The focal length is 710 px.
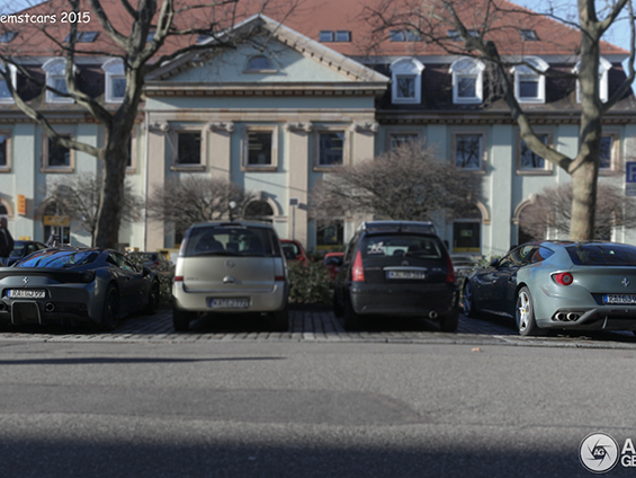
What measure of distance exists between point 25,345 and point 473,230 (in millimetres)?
33297

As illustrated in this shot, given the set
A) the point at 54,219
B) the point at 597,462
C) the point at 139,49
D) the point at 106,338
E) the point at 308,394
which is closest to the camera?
the point at 597,462

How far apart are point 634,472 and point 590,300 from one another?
6375 millimetres

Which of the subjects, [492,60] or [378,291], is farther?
[492,60]

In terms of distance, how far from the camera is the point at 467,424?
16.5 feet

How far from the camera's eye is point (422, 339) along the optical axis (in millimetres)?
10151

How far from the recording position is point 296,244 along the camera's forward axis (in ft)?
72.4

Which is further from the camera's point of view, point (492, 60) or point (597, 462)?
point (492, 60)

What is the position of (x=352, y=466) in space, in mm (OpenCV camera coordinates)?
(199, 1292, 4041)

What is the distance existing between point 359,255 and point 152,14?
10.4m

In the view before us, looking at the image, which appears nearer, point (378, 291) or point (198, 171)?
point (378, 291)

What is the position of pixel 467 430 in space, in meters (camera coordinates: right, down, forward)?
(1.03, 1.31, 4.86)

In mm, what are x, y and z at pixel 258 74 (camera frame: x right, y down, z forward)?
(-3201, -8794, 38123)

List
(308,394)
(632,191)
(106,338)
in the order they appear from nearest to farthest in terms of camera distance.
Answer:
(308,394), (106,338), (632,191)

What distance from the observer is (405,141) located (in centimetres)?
3908

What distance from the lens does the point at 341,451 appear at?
433 centimetres

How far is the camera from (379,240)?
1113 cm

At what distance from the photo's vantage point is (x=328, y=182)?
3218cm

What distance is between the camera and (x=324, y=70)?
38.1 meters

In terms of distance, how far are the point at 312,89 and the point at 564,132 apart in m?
14.3

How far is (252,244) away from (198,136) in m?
29.6

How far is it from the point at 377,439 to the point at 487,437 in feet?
2.40

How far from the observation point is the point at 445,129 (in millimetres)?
39689
